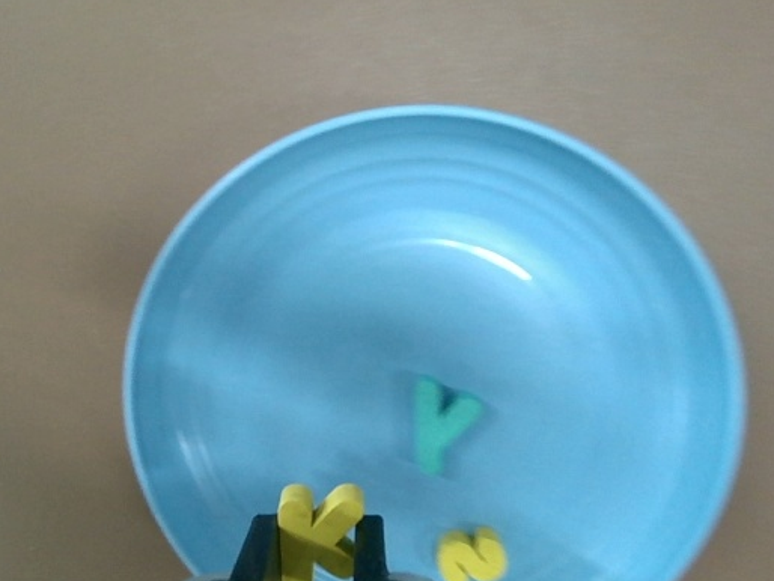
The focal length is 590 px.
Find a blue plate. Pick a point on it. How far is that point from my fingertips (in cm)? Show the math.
Where the fingertips would meet: at (315, 549), depth ≈ 16.4 cm
Blue plate: at (460, 247), depth ≈ 19.5 cm
Ahead = object depth − fingertip depth = 19.5 − 16.4 = 3.1 cm
Right of the fingertips ≈ 4.6 cm
Down from the fingertips ≈ -8.9 cm
Distance = √(ahead² + right² + down²) = √(3.1² + 4.6² + (-8.9)²) = 10.5 cm
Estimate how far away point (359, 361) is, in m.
0.208
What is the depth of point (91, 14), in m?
0.198
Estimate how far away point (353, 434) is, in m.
0.213
